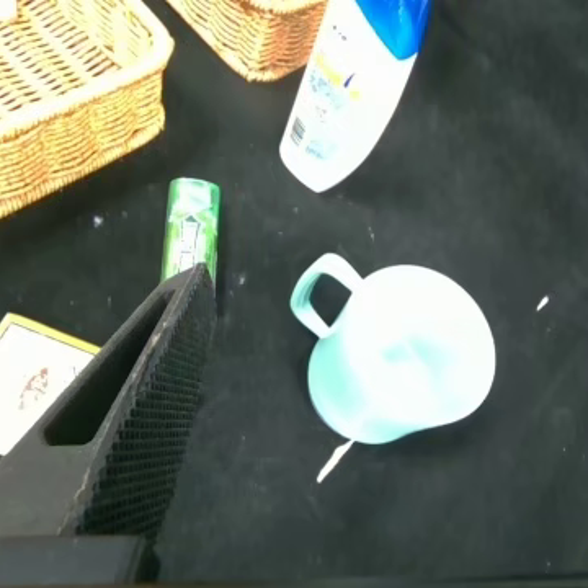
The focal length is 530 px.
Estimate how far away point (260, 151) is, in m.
0.373
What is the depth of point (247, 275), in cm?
33.0
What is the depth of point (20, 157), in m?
0.274
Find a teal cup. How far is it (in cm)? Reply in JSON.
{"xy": [402, 358], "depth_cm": 24.3}
